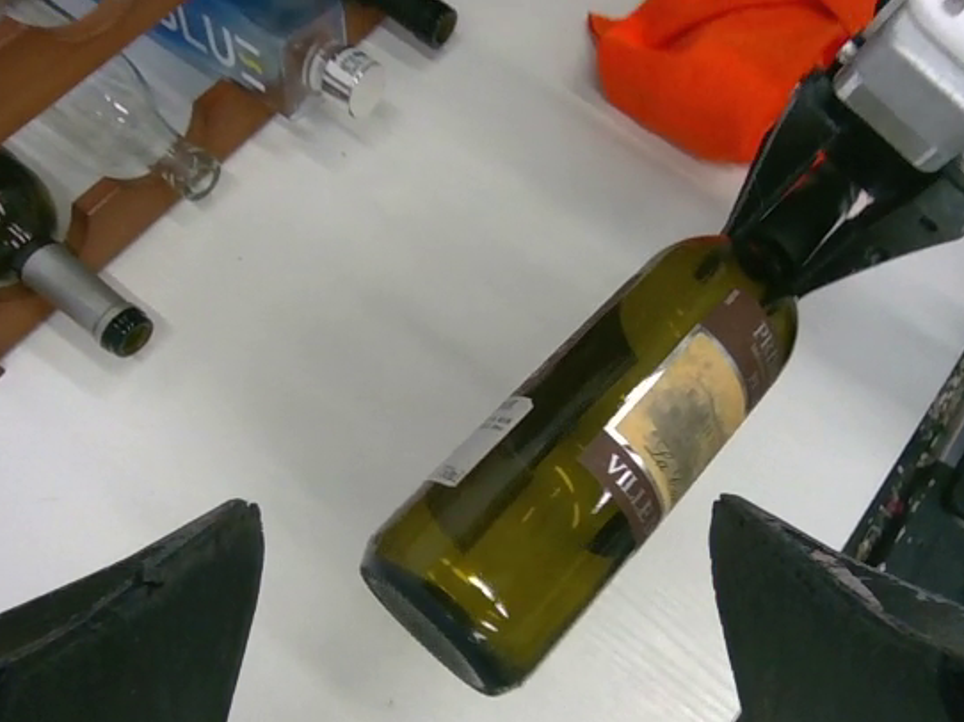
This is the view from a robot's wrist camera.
If the hand sits mid-frame, which side of it, right or left, has less room to spare because of the labelled bottle at column 258, row 38? -> Left
Right or left: which direction should I push the orange cloth at column 710, row 56 to widen its gap from the photo's centre line? -> Right
